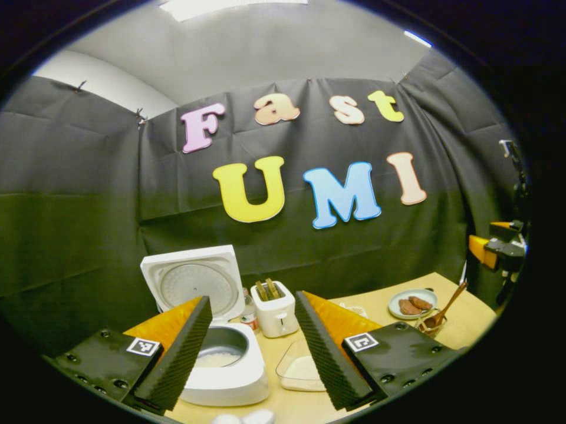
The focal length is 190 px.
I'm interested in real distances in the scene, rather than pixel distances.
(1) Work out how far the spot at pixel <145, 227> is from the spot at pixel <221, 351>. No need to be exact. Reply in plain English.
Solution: Measured point to point, the spot at pixel <145, 227> and the spot at pixel <221, 351> are 883 mm apart.
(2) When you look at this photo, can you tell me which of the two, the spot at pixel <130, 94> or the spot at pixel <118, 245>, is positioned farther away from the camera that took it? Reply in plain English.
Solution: Measured from the camera, the farther of the spot at pixel <130, 94> and the spot at pixel <118, 245> is the spot at pixel <130, 94>.
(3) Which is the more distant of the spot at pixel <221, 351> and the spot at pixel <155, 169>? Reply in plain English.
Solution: Seen from the camera, of the spot at pixel <221, 351> and the spot at pixel <155, 169> the further one is the spot at pixel <155, 169>.
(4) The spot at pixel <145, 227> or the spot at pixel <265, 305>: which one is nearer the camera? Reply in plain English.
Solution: Comparing how far the spot at pixel <145, 227> and the spot at pixel <265, 305> are from the camera, the nearer is the spot at pixel <265, 305>.
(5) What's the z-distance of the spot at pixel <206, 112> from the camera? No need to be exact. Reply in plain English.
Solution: Measured from the camera, the spot at pixel <206, 112> is 966 mm away.
